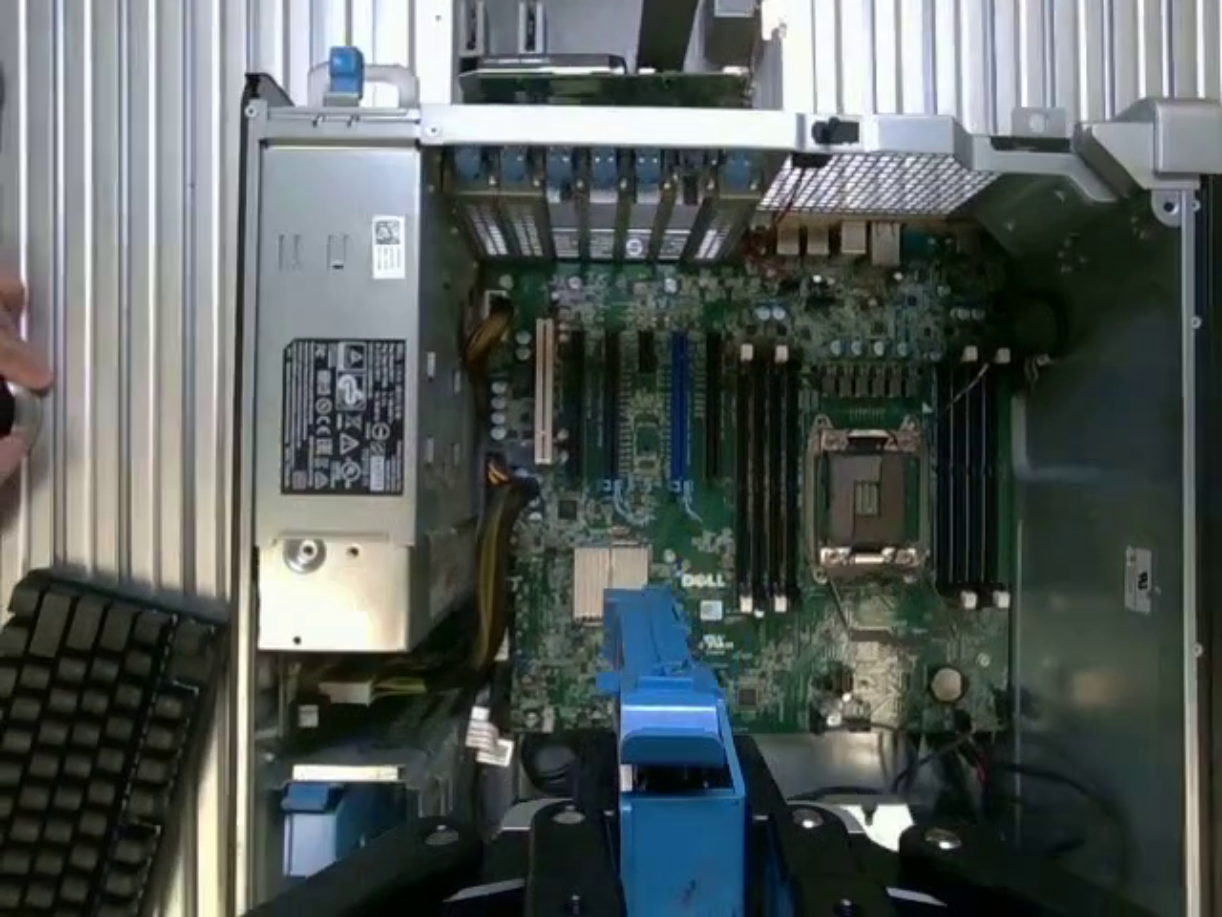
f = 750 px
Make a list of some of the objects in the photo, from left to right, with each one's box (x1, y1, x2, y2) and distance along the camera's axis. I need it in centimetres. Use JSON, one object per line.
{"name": "black keyboard", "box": [0, 571, 221, 917], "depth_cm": 43.6}
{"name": "silver power supply", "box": [246, 141, 475, 651], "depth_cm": 30.9}
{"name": "green circuit board", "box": [485, 233, 1010, 732], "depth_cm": 46.1}

